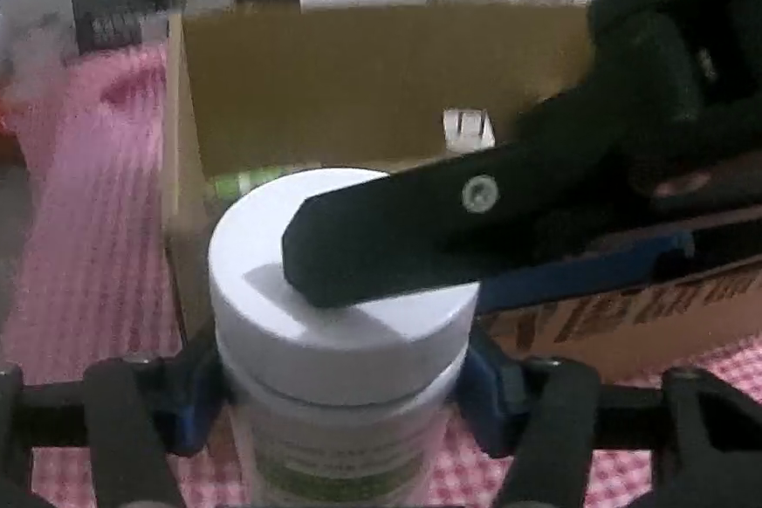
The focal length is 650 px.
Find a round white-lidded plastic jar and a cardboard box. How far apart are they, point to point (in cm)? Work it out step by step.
Round white-lidded plastic jar: at (341, 398), depth ~ 10.4 cm
Cardboard box: at (356, 83), depth ~ 41.6 cm
Difference across the image ~ 9.9 cm
Depth difference = 41.6 - 10.4 = 31.2 cm
Distance = sqrt(difference across the image**2 + depth difference**2) = sqrt(9.9**2 + 31.2**2) = 32.7 cm
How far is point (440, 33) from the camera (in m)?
0.41
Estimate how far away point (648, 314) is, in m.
0.26
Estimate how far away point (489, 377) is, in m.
0.11
